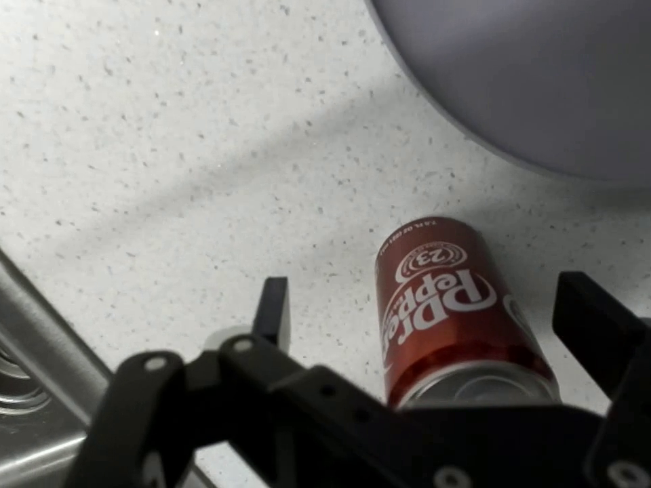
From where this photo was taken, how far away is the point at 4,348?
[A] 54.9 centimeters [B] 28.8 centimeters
B
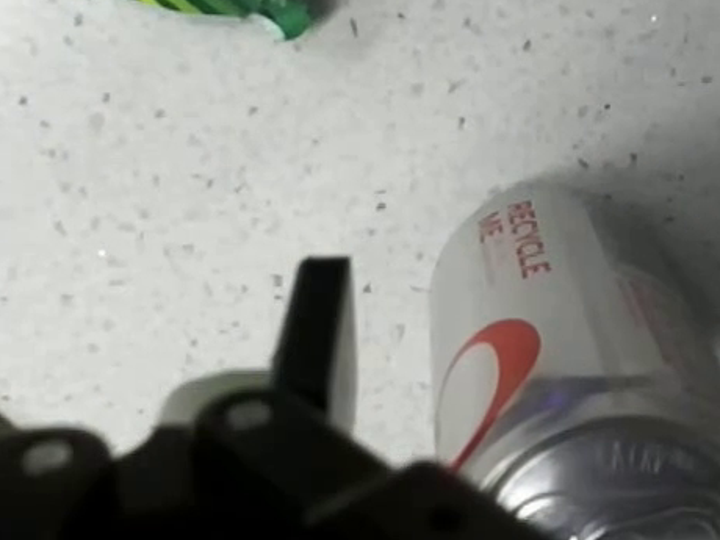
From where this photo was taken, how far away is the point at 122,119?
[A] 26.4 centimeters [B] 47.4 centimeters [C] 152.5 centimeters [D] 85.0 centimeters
A
